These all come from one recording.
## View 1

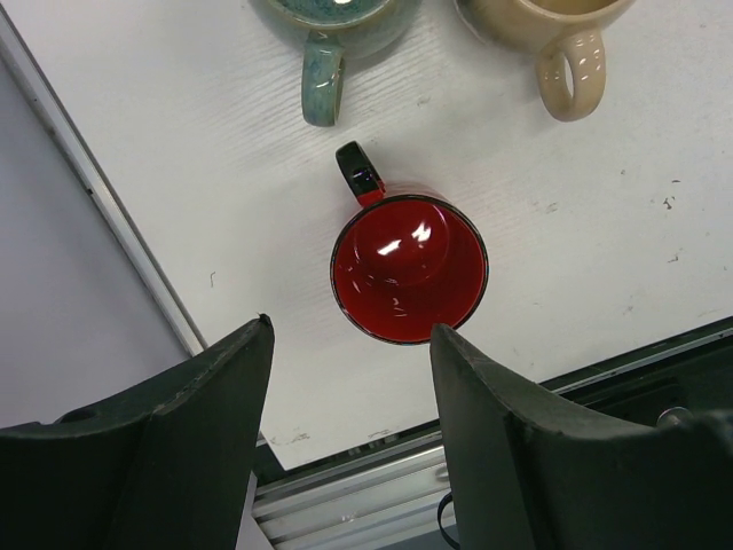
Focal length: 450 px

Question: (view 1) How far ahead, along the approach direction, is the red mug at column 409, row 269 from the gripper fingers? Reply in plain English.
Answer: Along where the gripper points, the separation between its tips and the red mug at column 409, row 269 is 13.8 cm.

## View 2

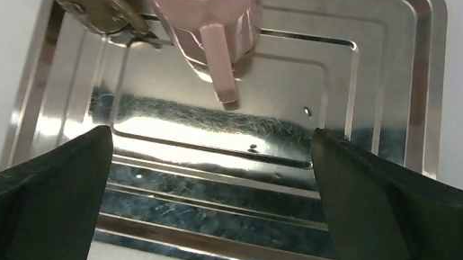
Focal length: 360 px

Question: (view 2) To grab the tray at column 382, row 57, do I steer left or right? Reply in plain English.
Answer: Compared with the jaws, the tray at column 382, row 57 is off to the right.

